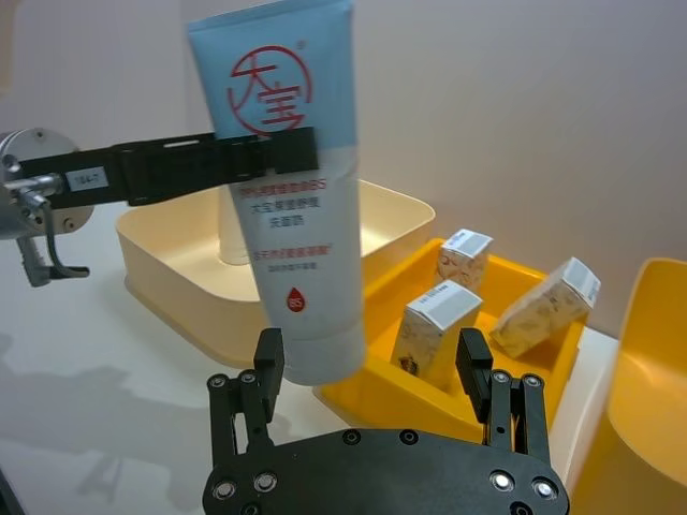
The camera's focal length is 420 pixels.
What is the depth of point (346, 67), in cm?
17.7
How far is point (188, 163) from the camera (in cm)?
17.2
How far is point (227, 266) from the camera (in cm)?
53.9
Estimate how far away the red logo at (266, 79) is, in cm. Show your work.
True size: about 3.4 cm
Opposite edges: (259, 47), (279, 130)
Apparent size = sqrt((279 - 259)^2 + (130 - 47)^2) = 85 px
Distance from the camera = focal length * true size / apparent size = 420 * 3.4 / 85 = 16.8 cm
